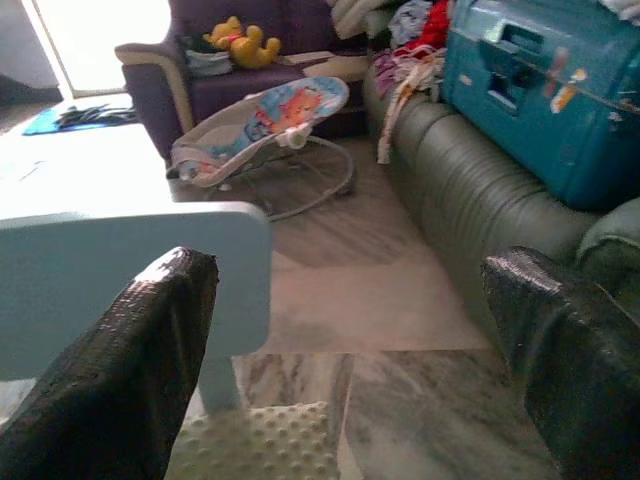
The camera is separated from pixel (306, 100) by 1.53 metres.
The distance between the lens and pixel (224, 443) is 0.45 metres.
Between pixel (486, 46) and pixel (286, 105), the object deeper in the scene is pixel (286, 105).
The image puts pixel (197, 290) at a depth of 0.08 metres.
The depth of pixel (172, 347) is 0.07 metres.
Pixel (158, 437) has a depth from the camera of 0.07 metres.
